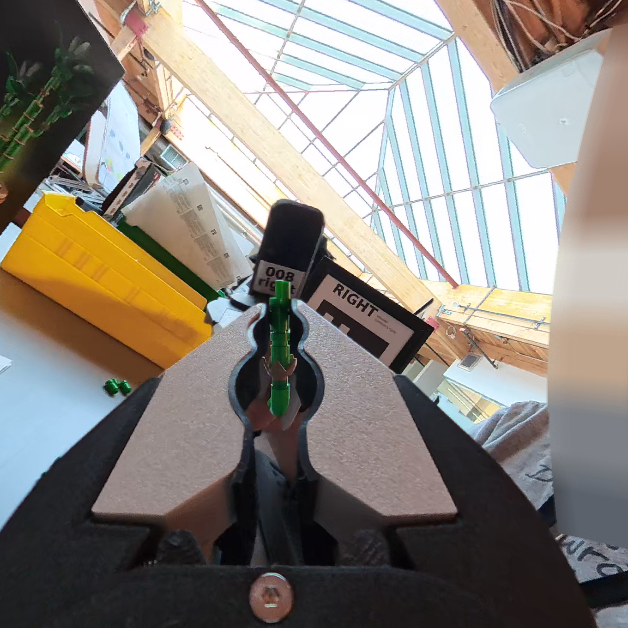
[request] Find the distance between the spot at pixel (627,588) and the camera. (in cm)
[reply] 26.4 cm
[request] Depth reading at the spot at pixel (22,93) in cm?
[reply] 33.0 cm
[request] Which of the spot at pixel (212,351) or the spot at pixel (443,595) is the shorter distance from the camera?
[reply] the spot at pixel (443,595)
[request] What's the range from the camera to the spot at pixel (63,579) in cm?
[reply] 5.0 cm
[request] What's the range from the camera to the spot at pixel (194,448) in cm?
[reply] 7.2 cm
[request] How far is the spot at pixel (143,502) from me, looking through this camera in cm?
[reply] 6.1 cm
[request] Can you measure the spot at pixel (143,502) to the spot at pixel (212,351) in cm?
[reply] 4.6 cm
